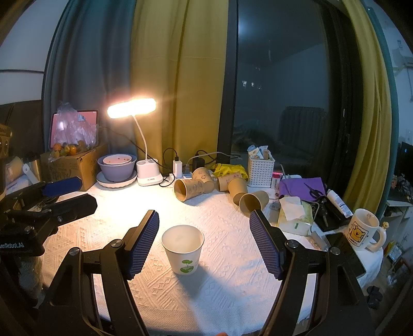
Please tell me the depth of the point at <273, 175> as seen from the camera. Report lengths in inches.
around 24 in
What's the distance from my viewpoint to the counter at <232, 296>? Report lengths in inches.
around 8 in
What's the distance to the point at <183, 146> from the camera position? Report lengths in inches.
around 26 in
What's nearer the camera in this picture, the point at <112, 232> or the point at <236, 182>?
the point at <112, 232>
